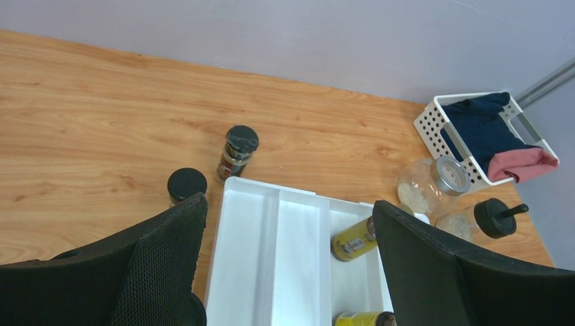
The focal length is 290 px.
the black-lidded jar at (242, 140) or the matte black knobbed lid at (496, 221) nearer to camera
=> the black-lidded jar
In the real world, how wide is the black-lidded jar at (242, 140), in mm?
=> 35mm
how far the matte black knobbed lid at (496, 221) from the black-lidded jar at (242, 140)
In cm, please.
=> 40.6cm
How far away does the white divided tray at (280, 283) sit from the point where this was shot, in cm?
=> 39.7cm
